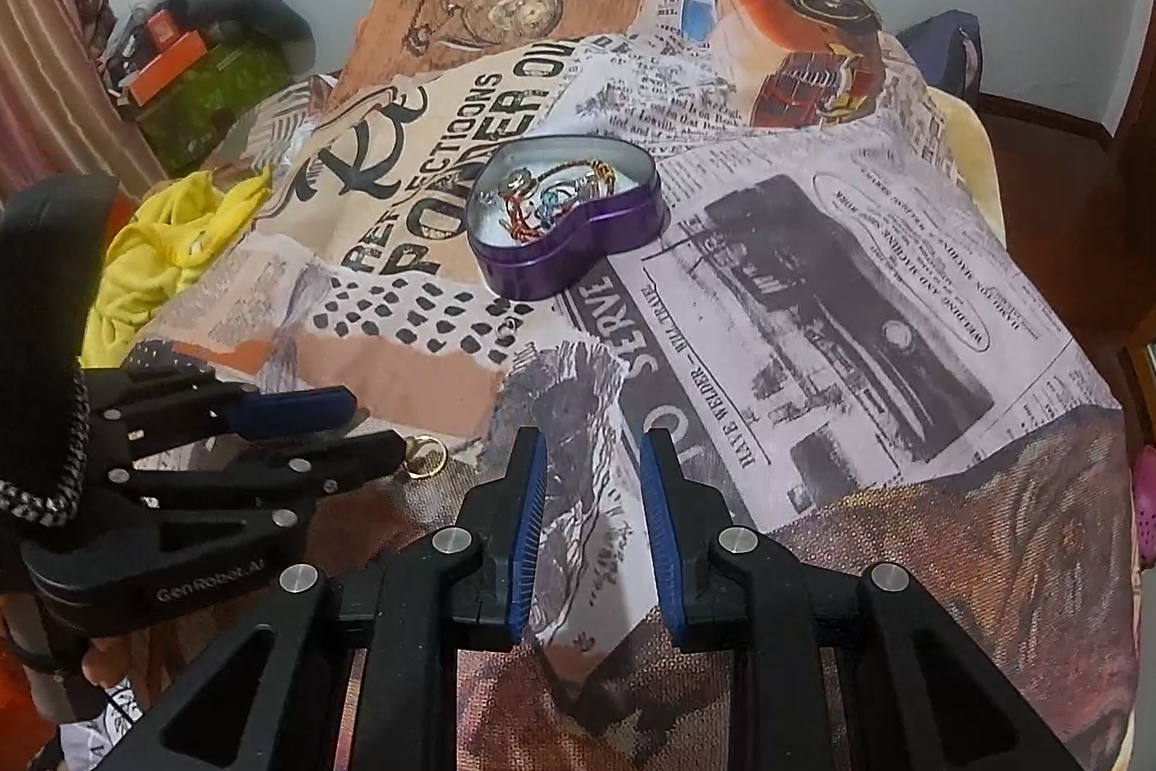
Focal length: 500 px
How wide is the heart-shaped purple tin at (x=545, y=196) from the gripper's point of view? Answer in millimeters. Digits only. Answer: 98
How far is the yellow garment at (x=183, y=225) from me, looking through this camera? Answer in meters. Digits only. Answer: 0.518
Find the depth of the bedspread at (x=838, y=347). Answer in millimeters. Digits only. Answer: 179
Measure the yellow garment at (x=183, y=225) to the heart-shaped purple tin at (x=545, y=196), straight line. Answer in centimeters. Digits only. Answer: 59.7
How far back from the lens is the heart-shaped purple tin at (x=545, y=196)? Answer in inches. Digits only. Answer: 10.0
